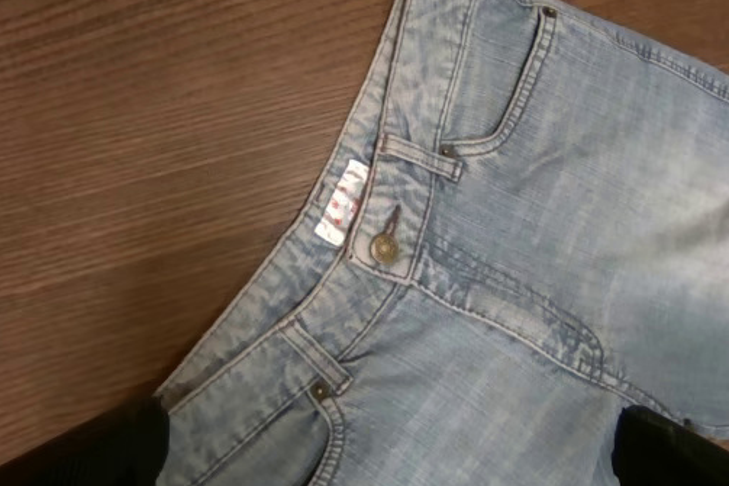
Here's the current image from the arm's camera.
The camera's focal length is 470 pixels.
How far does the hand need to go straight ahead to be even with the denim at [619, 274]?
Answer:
211 millimetres
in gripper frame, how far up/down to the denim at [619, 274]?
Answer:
Down 81 millimetres
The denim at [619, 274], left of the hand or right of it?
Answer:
Right
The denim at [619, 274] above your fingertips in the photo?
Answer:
Yes
